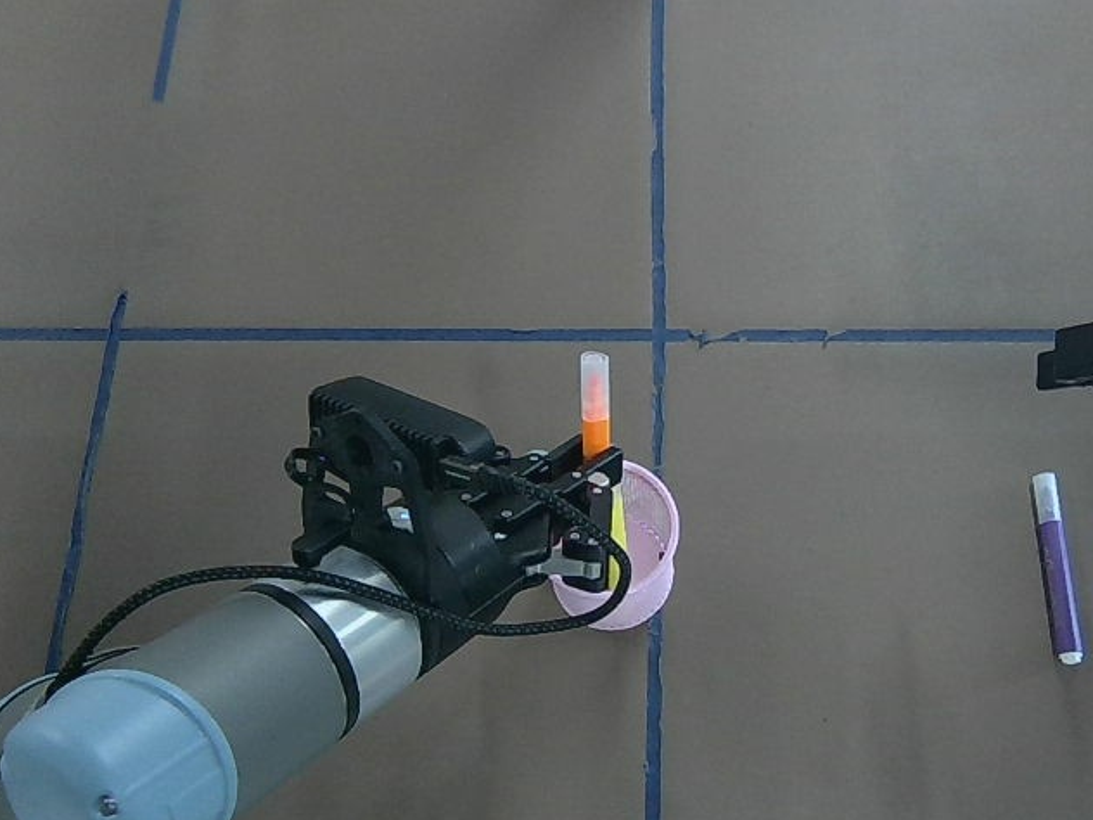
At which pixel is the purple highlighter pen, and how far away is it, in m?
(1054, 549), 0.833 m
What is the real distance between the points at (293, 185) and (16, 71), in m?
0.258
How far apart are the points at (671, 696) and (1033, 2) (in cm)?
66.0
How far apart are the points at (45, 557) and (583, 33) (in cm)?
57.3
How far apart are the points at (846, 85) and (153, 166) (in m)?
0.551
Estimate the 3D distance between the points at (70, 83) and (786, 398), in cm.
63.1
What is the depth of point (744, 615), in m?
0.825
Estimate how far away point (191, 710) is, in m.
0.435
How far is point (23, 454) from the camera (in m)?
0.859
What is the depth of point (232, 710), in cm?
44.5
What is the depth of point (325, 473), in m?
0.514
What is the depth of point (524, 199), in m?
0.937
